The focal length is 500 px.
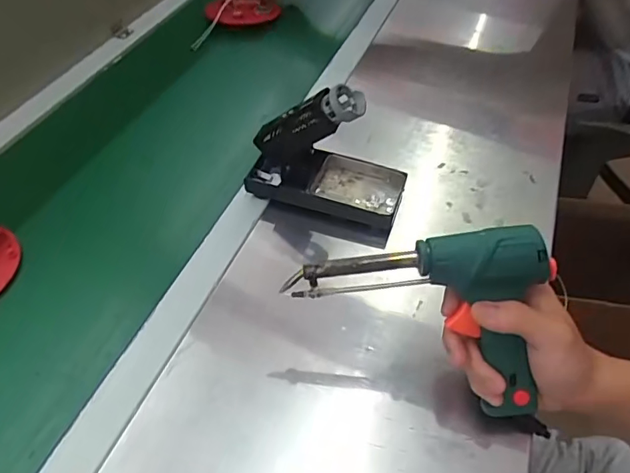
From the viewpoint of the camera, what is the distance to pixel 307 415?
40.1 cm

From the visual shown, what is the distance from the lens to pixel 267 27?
0.91 m

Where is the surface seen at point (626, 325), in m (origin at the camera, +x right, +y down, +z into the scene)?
(0.584, 0.166, 0.942)

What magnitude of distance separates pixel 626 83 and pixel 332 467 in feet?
3.41

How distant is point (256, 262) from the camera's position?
63.4cm

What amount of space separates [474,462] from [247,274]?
358mm

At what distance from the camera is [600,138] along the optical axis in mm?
1148

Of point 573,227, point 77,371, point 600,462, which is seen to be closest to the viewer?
point 77,371

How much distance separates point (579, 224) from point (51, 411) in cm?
109.2

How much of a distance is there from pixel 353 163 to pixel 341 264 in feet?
0.74

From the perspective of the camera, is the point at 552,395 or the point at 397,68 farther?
the point at 397,68

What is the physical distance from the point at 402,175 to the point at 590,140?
0.81m

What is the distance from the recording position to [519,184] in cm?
121.4

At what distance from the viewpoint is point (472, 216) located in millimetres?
556

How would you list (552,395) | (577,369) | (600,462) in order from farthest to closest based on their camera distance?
(600,462) → (552,395) → (577,369)

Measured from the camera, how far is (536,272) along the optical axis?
0.35 meters

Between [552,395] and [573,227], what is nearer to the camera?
[552,395]

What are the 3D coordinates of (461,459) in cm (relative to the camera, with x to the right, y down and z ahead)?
(11.1, 16.9, 38.2)

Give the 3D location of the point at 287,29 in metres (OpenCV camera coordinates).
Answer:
(-0.053, -0.394, 0.957)

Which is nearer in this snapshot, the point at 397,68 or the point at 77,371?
the point at 77,371

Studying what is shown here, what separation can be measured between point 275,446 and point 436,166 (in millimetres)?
387

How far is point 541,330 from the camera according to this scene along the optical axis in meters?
0.34

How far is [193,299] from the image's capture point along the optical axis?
2.149 feet
